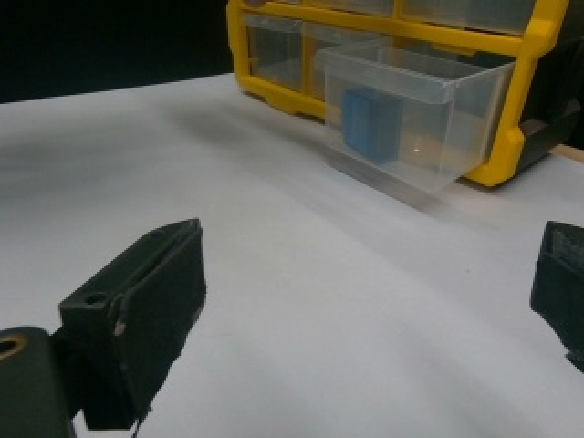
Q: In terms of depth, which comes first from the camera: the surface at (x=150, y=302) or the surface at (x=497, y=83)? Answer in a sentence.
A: For the surface at (x=150, y=302) versus the surface at (x=497, y=83), closer to the camera is the surface at (x=150, y=302).
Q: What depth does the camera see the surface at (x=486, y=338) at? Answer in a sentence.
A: In this image, the depth of the surface at (x=486, y=338) is roughly 0.196 m.
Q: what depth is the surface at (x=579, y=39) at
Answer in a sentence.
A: The camera is separated from the surface at (x=579, y=39) by 0.290 m.
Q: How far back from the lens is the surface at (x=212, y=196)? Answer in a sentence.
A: The distance from the camera to the surface at (x=212, y=196) is 0.325 m.
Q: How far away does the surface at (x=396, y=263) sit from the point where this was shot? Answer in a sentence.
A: The estimated depth of the surface at (x=396, y=263) from the camera is 0.248 m.
